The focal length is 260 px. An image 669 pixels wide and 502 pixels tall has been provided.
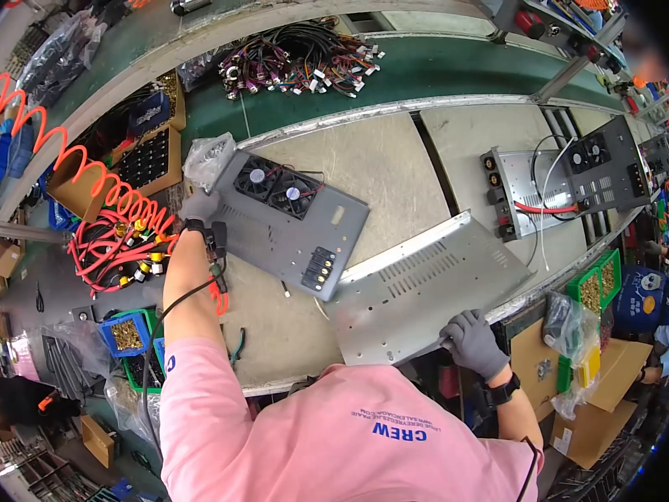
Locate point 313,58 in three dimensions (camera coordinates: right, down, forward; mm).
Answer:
(-49, -536, 569)

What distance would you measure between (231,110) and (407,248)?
0.633 metres

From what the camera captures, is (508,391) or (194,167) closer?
(508,391)

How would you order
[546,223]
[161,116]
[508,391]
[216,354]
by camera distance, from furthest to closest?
[546,223], [161,116], [508,391], [216,354]

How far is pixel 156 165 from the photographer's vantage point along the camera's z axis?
1.821 feet

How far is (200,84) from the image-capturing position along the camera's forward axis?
618 millimetres

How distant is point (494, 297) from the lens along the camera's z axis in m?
0.445

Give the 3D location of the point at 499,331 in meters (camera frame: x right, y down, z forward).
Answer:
(0.490, 0.237, 0.616)

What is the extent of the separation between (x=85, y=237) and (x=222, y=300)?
64.2 centimetres

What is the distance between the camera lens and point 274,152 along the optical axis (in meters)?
0.626

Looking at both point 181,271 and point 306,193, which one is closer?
point 181,271

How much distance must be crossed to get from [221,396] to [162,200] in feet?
2.108

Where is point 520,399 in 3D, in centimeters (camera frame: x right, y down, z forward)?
(32.5, 25.3, 29.7)

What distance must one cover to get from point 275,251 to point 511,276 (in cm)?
53.7

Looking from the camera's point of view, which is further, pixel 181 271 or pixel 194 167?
pixel 194 167

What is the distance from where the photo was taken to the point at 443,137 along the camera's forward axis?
2.101ft

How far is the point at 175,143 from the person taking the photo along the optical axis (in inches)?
23.37

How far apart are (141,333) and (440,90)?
1113 mm

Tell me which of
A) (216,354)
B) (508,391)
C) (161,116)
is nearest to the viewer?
(216,354)

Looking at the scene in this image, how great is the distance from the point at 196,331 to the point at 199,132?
0.637m

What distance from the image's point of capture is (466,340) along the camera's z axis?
1.208 feet

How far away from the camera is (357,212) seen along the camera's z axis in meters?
0.606

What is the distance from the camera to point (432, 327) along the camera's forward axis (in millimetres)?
449
